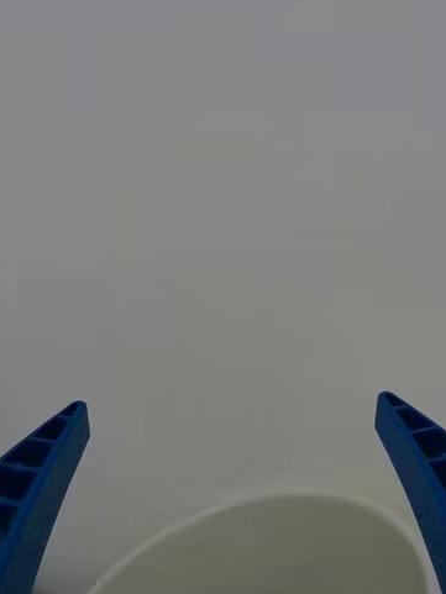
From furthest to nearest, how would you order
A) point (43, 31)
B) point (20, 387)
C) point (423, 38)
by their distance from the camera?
point (20, 387) → point (43, 31) → point (423, 38)

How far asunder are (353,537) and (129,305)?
0.684 feet

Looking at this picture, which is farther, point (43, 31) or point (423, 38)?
point (43, 31)

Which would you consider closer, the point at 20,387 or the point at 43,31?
the point at 43,31

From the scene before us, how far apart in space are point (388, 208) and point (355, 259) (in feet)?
0.133

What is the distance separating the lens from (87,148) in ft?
1.087

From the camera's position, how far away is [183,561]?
0.336m

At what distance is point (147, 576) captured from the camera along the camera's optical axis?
329mm

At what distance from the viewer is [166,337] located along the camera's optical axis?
0.344m

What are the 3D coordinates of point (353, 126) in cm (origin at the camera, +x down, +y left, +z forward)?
(-11.2, -8.6, 31.0)

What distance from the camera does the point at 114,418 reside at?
0.357 meters

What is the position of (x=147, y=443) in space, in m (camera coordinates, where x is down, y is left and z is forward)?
(0.106, 0.054, 0.357)

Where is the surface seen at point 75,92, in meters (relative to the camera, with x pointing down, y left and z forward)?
(-0.141, 0.101, 0.327)

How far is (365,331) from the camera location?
1.077ft

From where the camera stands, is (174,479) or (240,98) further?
(174,479)

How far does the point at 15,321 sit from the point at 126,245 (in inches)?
3.97

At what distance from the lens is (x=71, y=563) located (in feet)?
1.243

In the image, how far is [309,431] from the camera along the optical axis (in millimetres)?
343

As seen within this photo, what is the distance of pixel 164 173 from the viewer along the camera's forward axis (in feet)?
1.076

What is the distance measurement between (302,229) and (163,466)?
0.646 feet

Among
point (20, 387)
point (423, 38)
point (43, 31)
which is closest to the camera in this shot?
point (423, 38)

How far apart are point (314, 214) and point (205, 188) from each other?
75 mm

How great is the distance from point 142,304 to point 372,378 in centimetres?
16.7
